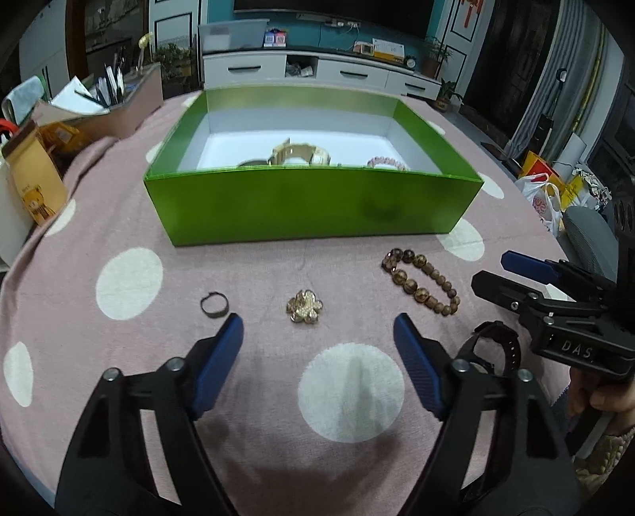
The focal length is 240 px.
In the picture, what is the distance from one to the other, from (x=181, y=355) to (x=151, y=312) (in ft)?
0.137

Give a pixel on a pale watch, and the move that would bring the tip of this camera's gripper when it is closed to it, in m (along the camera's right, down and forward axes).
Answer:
(299, 154), offset (-0.019, -0.139, 0.119)

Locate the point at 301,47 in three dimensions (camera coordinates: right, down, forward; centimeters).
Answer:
(-12.2, -155.0, 137.4)

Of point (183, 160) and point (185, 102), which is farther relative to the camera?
point (185, 102)

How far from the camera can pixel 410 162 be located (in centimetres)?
29.5

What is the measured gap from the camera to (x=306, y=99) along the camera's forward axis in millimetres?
280

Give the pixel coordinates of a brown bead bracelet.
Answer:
(420, 285)

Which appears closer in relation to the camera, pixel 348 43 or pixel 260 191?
pixel 260 191

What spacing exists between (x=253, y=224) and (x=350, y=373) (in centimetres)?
12.6

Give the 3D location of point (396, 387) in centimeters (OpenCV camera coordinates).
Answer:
(5.4, 9.2, 14.0)

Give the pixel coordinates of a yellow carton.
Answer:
(33, 179)

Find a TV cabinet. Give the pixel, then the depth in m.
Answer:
(317,72), 1.465 m

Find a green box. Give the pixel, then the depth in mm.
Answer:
(313, 206), 175 mm

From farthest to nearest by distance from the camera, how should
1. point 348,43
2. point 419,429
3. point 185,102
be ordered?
1. point 348,43
2. point 185,102
3. point 419,429

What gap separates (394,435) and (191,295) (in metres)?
0.172

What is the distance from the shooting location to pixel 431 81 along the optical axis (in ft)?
5.368

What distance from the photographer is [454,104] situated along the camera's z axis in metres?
2.126

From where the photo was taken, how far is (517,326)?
0.177 m

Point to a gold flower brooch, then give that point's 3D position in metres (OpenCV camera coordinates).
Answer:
(304, 306), at (-0.008, 0.036, 0.157)

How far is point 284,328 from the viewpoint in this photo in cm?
15.8

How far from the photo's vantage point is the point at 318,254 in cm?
19.9

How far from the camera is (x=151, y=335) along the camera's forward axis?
136 mm
